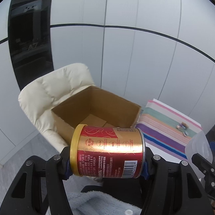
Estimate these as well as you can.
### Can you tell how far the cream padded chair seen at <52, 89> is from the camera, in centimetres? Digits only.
49.6

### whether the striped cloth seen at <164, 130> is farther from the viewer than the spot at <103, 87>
no

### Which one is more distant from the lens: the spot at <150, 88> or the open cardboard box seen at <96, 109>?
spot at <150, 88>

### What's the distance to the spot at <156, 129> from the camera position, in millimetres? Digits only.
562

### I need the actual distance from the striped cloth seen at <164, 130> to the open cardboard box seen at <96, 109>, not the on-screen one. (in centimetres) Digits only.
44.9

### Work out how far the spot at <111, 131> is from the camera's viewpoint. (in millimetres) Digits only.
90

